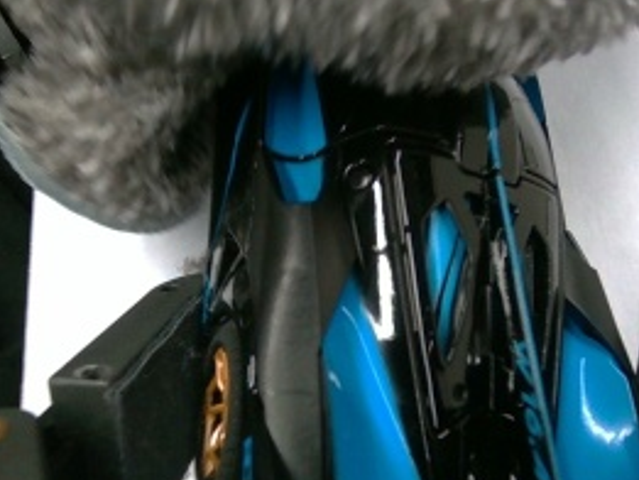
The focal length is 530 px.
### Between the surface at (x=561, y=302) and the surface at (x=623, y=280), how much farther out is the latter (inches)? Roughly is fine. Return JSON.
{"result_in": 2}

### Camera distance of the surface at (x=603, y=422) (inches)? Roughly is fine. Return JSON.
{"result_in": 2}

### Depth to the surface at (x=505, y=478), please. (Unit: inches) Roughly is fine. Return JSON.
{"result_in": 2}

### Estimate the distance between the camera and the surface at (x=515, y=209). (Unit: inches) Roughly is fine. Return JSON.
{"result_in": 3}

